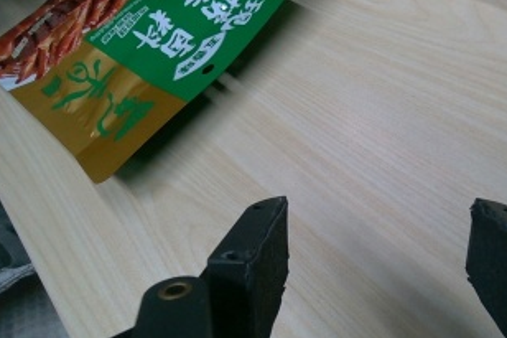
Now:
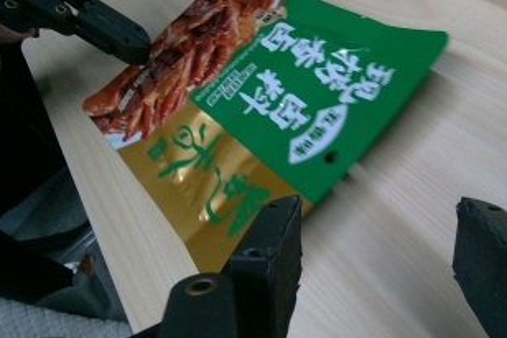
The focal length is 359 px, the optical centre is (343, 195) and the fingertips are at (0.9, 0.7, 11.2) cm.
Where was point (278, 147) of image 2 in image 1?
[166, 71]
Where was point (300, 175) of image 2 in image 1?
[181, 87]
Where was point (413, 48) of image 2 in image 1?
out of view
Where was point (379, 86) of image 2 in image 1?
[251, 14]
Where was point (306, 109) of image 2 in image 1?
[193, 40]
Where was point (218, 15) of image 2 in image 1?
out of view
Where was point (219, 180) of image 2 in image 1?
[111, 103]
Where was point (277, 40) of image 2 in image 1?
out of view
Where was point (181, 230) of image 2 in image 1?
[73, 147]
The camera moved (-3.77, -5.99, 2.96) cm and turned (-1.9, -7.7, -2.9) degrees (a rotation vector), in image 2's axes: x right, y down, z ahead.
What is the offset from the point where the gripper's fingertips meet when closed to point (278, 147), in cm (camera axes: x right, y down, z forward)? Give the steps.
Match in image 1: (166, 71)
Lens distortion: small
Without the rotation = (166, 71) rotated by (1.9, 7.7, 2.9) degrees = (227, 57)
Shift in y = 57 - 147 = -90 px
Pixels from centre = 57 - 195 = -138 px
Depth = (focal length × move down - pixels from centre × move ahead) / shift = (359 × (-5.99) - (-138) × 2.96) / (-90) = (-2150.41 - (-408.48)) / (-90) = -1741.93 / (-90) = 19.4 cm
Right of the camera = (x - centre x) × depth / focal length = (278 - 343) × 19.4 / 359 = -3.5 cm
Down from the camera = (y - centre y) × depth / focal length = (147 - 195) × 19.4 / 359 = -2.6 cm
Offset = (right, down, depth) - fingertips = (-3.5, -2.6, 19.4) - (0.9, 0.7, 11.2) = (-4.4, -3.3, 8.2) cm
Would closing now pinch that exact spot? no
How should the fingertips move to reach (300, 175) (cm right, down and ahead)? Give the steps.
Match in image 1: (181, 87)
Lens distortion: small
Without the rotation = (181, 87) rotated by (1.9, 7.7, 2.9) degrees = (240, 73)
Shift in y = 73 - 175 = -102 px
Pixels from centre = 73 - 195 = -122 px
Depth = (focal length × move down - pixels from centre × move ahead) / shift = (359 × (-5.99) - (-122) × 2.96) / (-102) = (-2150.41 - (-361.12)) / (-102) = -1789.29 / (-102) = 17.5 cm
Right of the camera = (x - centre x) × depth / focal length = (300 - 343) × 17.5 / 359 = -2.1 cm
Down from the camera = (y - centre y) × depth / focal length = (175 - 195) × 17.5 / 359 = -1.0 cm
Offset = (right, down, depth) - fingertips = (-2.1, -1.0, 17.5) - (0.9, 0.7, 11.2) = (-3.0, -1.7, 6.3) cm
Would closing now pinch that exact spot? no
